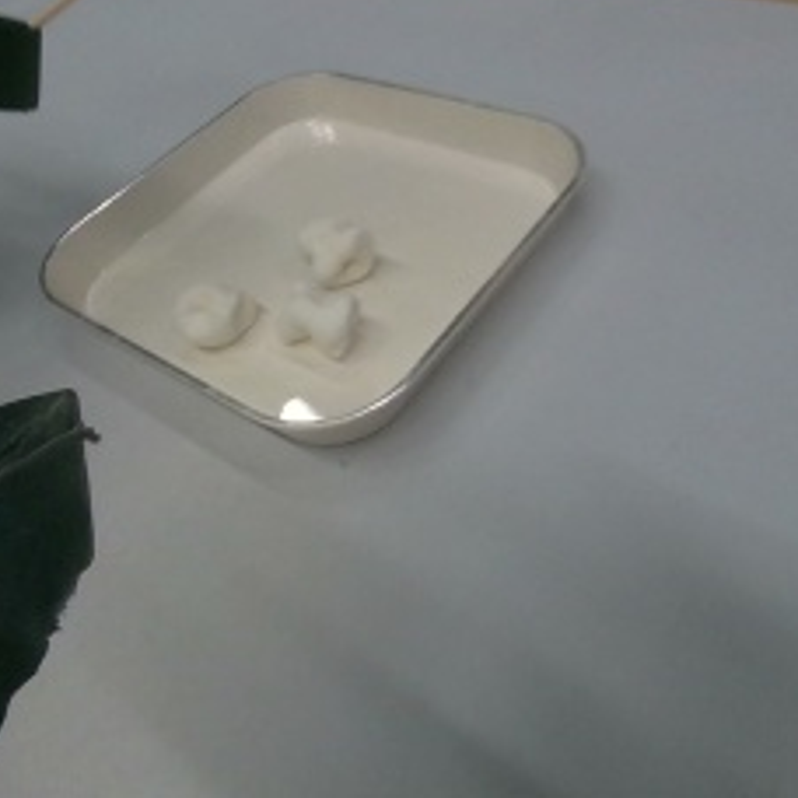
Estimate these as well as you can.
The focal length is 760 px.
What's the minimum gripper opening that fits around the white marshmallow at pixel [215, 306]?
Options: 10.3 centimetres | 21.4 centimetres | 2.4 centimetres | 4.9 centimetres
2.4 centimetres

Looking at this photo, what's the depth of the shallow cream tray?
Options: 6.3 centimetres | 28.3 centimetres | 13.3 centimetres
28.3 centimetres

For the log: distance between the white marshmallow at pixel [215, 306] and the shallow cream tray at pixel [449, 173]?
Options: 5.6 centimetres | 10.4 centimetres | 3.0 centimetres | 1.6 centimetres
10.4 centimetres

